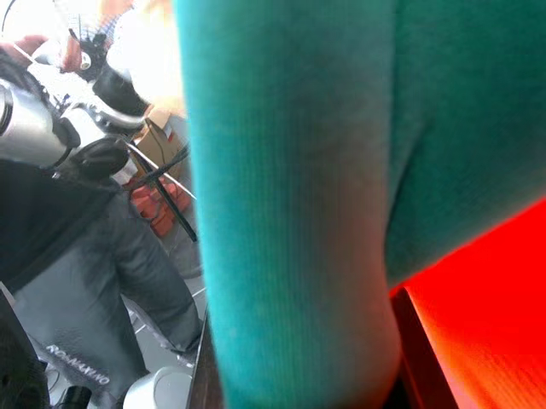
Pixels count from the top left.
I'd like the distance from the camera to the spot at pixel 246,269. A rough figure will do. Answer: 7 centimeters
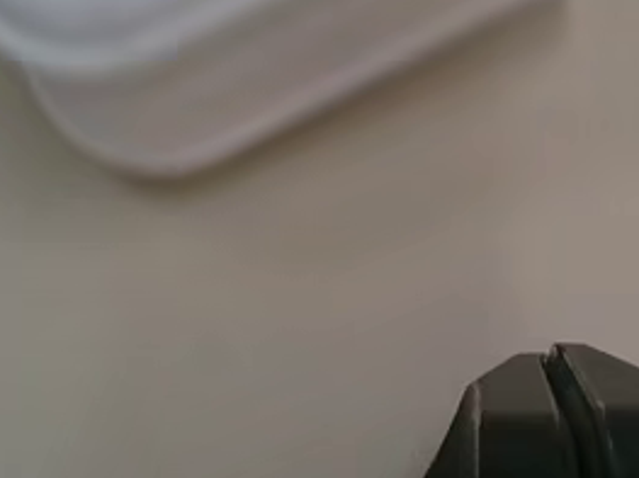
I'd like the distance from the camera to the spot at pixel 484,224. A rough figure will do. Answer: 11 centimeters
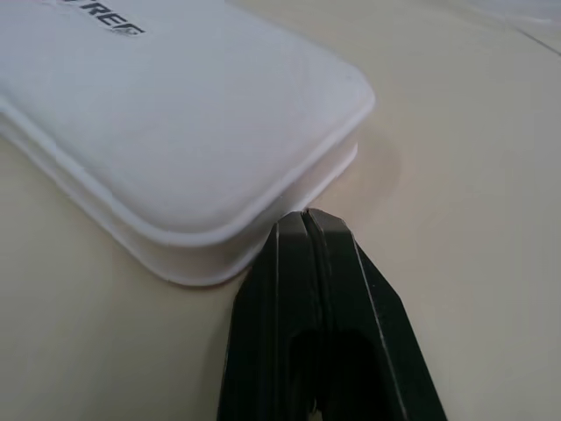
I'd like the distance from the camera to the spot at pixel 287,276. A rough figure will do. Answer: 6 centimeters
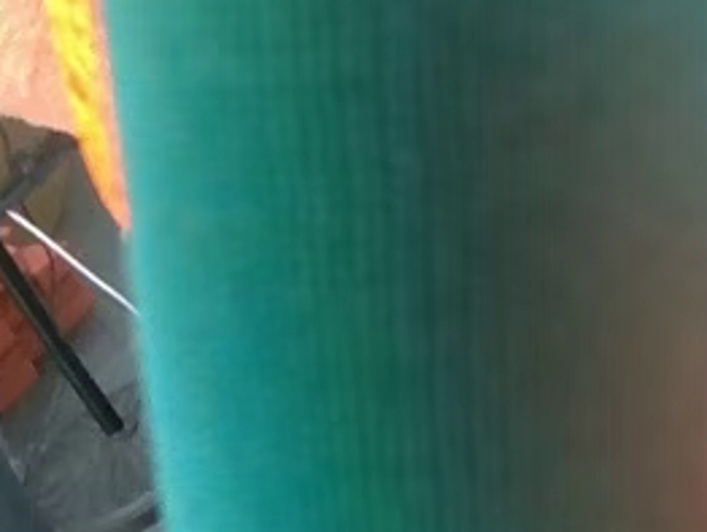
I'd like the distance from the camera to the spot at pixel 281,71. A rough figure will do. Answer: 5 centimeters
